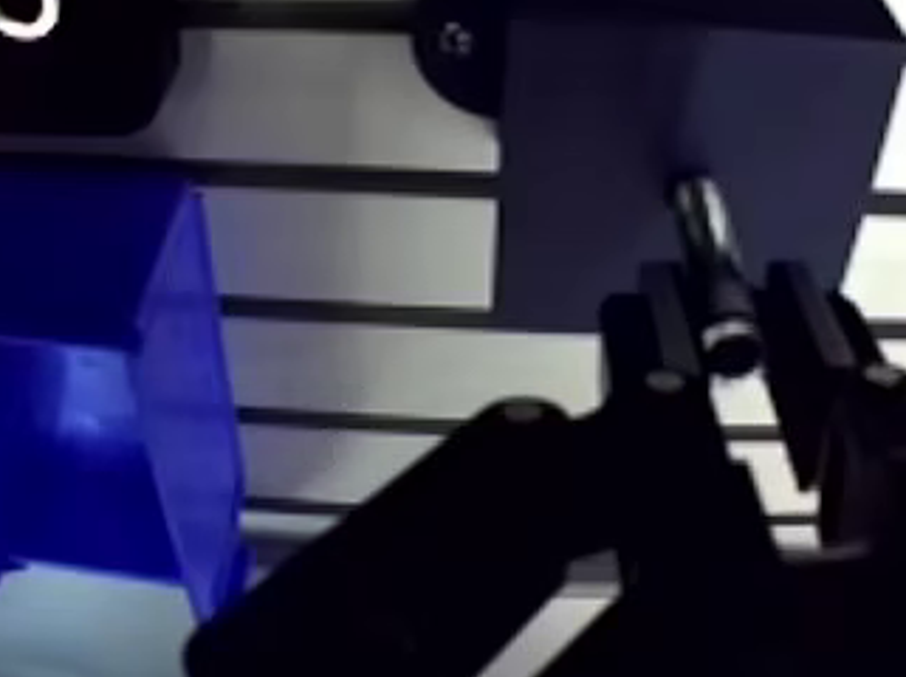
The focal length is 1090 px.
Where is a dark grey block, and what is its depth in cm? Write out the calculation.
Location: (707, 43)
Edge pixels: (504, 104), (885, 128)
Size in the image = √((885 - 504)² + (128 - 104)²) = 382 px
Real size ≈ 7.2 cm
Distance from the camera = focal length · real size / size in the image = 1090 · 7.2 / 382 = 20.5 cm
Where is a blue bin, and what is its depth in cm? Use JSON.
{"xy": [4, 334], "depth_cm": 22.6}
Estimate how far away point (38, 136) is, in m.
0.286
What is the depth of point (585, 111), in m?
0.196
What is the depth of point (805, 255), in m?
0.216
